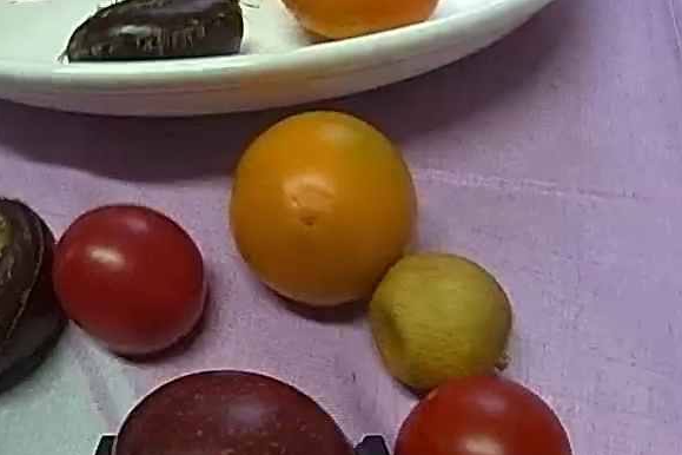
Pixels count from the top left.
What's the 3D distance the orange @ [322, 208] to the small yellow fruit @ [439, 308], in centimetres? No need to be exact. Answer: 3cm
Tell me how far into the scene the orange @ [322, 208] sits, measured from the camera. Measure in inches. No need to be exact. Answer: 5in
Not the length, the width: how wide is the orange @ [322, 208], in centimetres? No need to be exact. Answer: 4cm
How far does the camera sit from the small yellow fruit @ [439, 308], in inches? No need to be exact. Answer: 5in
